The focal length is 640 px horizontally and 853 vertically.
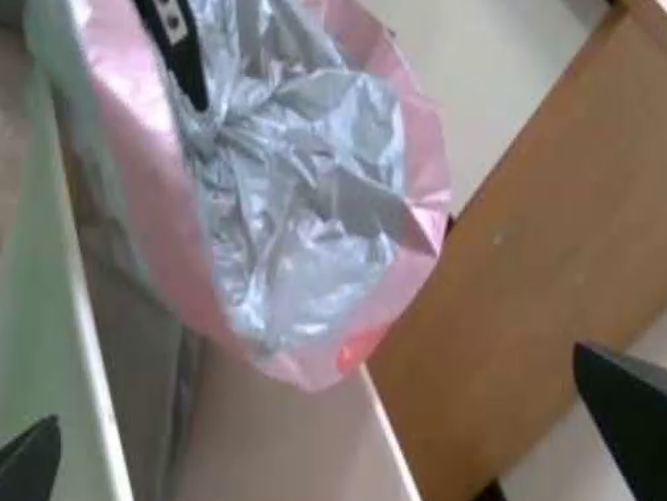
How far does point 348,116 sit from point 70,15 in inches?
7.27

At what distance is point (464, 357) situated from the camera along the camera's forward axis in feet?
1.970

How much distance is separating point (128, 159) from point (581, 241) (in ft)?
1.462

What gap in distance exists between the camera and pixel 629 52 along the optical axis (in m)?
0.451

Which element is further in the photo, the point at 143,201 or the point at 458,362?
the point at 458,362

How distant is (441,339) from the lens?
0.570 m

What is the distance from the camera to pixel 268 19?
15.86 inches

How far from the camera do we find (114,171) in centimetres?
21.5

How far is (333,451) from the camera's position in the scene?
1.023ft

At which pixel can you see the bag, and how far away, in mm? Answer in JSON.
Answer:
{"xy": [301, 179], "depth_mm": 349}

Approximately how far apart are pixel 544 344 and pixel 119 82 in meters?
0.525

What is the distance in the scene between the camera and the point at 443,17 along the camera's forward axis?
533 mm

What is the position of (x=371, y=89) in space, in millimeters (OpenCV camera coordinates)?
(21, -69, 377)

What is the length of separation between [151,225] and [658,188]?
476 mm

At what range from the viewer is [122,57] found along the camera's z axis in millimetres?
216

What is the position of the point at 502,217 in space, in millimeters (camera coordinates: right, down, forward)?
(127, -18, 505)

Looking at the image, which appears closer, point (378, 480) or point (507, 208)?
point (378, 480)

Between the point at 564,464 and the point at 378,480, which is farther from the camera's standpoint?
the point at 564,464
